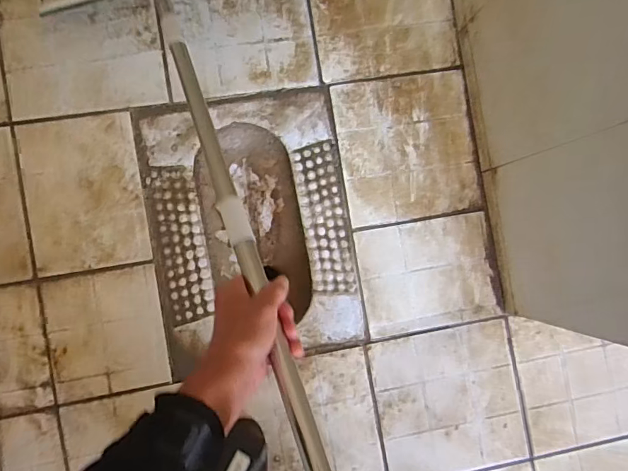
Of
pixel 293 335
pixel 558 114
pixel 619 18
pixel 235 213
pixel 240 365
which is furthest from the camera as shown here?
pixel 558 114

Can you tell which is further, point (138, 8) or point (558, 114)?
point (138, 8)

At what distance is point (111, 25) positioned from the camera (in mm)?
922

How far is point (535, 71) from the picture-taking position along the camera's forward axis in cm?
76.2

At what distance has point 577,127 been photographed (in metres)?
0.675

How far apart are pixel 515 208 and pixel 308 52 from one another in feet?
1.711

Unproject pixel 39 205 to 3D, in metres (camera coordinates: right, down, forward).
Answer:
(-0.542, -0.059, 0.911)

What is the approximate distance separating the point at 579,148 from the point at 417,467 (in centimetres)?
69.2

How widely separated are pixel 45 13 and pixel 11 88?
0.167m

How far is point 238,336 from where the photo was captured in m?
0.440

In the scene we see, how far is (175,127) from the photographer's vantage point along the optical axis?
940 millimetres

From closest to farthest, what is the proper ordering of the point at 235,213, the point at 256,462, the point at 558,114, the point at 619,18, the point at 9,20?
the point at 256,462, the point at 235,213, the point at 619,18, the point at 558,114, the point at 9,20

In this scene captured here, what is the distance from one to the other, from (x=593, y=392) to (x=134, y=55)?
3.928ft

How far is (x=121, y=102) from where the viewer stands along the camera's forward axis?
3.070 ft

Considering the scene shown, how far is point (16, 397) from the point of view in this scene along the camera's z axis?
897mm

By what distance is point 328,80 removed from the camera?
3.165 ft

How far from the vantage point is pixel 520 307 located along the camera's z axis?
0.923m

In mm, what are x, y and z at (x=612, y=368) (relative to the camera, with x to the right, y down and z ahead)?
(635, 282, 981)

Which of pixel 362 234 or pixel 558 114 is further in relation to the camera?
pixel 362 234

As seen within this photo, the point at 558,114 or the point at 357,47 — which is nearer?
the point at 558,114

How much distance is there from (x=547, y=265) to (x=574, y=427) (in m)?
0.429

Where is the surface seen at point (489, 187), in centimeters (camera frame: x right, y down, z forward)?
(36.7, -10.0, 96.6)

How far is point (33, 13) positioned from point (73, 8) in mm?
93
